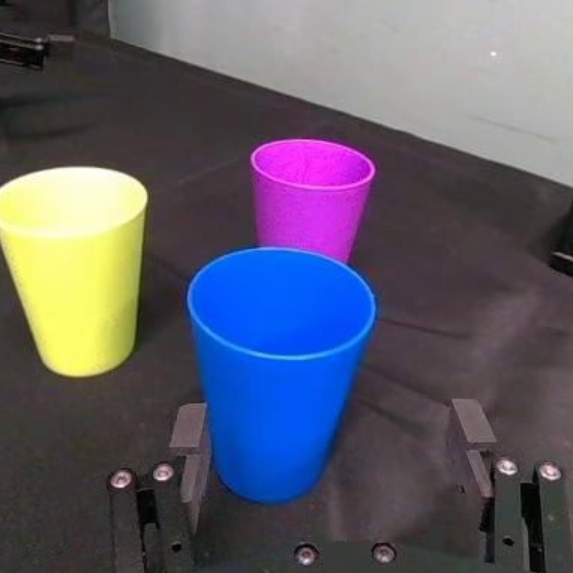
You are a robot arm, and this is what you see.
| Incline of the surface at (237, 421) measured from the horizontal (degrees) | 81° |
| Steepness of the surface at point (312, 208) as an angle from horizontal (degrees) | 82° |
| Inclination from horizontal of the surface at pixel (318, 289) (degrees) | 79° |
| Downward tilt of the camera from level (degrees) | 35° |
